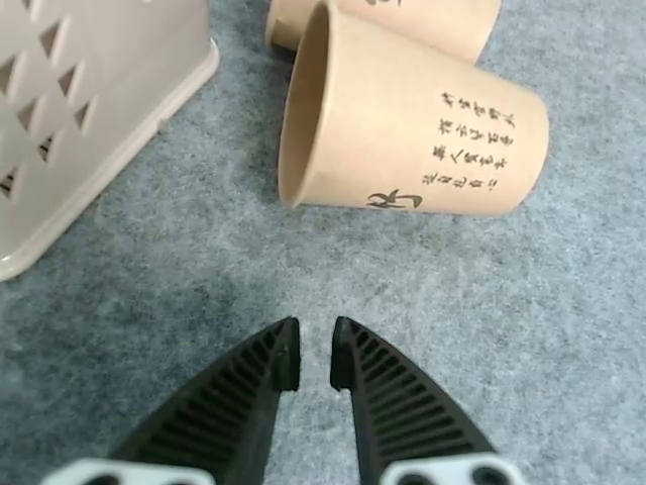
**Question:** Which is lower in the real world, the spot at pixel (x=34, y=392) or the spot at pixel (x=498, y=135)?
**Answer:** the spot at pixel (x=34, y=392)

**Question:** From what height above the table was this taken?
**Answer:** roughly 165 mm

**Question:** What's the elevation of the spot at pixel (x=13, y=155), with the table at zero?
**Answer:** roughly 41 mm

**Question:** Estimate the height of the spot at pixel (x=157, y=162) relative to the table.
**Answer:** roughly 0 mm

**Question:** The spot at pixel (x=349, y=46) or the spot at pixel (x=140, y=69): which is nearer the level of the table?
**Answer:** the spot at pixel (x=140, y=69)

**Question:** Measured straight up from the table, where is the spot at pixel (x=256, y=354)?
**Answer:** roughly 52 mm

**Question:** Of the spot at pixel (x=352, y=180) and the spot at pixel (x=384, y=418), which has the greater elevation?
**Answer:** the spot at pixel (x=384, y=418)

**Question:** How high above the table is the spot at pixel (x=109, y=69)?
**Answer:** roughly 41 mm

